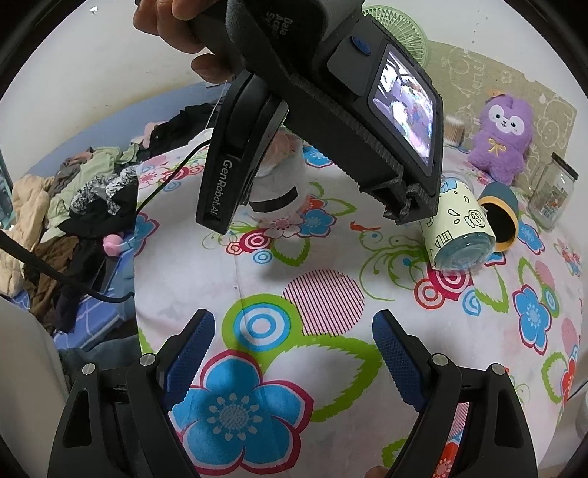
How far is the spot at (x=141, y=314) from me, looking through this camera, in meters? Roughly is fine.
approx. 0.15 m
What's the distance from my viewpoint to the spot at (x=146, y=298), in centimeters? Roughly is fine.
approx. 16 cm
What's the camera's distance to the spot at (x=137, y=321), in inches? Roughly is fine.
approx. 6 in
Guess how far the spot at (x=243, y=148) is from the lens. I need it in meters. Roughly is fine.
approx. 0.08 m
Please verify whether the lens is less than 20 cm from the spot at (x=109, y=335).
nope
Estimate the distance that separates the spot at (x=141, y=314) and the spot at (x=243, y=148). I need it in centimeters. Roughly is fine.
approx. 16 cm
